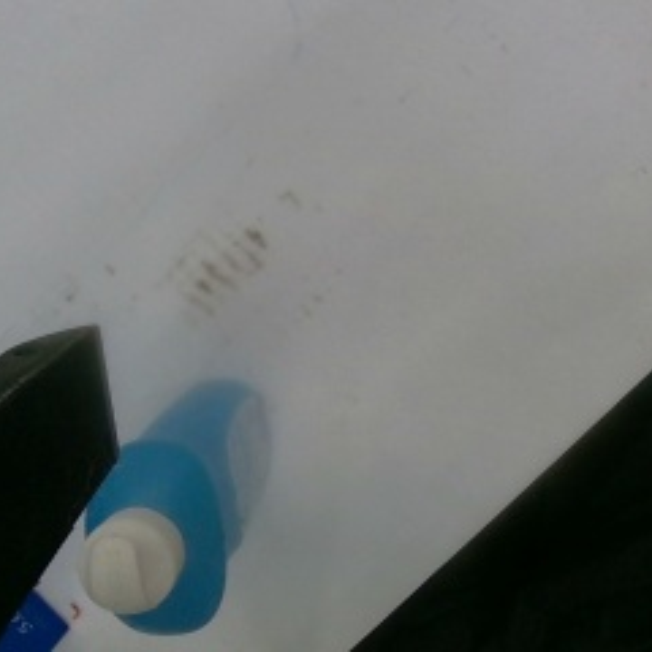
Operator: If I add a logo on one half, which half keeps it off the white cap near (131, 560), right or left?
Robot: right
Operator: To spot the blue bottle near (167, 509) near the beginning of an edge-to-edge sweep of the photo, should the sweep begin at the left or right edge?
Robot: left
